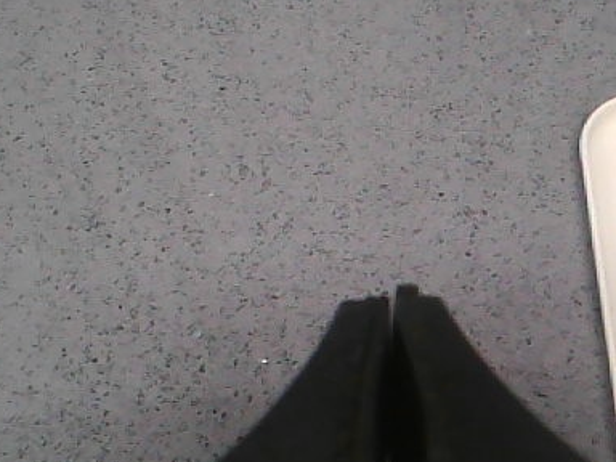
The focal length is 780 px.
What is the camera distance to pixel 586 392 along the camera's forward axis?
0.36m

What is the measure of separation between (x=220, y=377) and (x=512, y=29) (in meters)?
0.26

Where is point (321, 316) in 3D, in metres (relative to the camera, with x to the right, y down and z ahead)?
(0.007, 0.042, 0.393)

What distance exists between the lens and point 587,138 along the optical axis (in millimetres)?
406

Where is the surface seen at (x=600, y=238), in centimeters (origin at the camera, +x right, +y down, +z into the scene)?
(14.9, 0.4, 39.0)

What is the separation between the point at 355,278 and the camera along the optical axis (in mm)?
399

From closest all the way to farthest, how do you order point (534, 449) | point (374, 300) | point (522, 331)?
point (534, 449)
point (374, 300)
point (522, 331)

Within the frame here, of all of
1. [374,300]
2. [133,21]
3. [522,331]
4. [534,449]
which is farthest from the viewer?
[133,21]

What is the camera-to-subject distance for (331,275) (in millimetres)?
401

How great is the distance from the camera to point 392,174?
0.42 meters

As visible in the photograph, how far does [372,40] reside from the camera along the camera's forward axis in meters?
0.46

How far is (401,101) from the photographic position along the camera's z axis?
438mm

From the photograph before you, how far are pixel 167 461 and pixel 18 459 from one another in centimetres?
6.7

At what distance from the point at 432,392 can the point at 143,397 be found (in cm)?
31.5

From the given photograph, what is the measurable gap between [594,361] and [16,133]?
0.33 m

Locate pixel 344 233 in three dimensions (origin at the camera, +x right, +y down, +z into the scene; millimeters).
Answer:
(19, 1, 409)

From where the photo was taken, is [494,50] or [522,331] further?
[494,50]

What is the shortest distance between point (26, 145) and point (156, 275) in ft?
0.36

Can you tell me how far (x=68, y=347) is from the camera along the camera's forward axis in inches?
15.72

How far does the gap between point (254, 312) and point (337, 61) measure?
0.508 ft

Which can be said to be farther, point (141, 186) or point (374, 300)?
point (141, 186)

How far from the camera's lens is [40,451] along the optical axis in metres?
0.38

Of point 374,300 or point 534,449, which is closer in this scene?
point 534,449
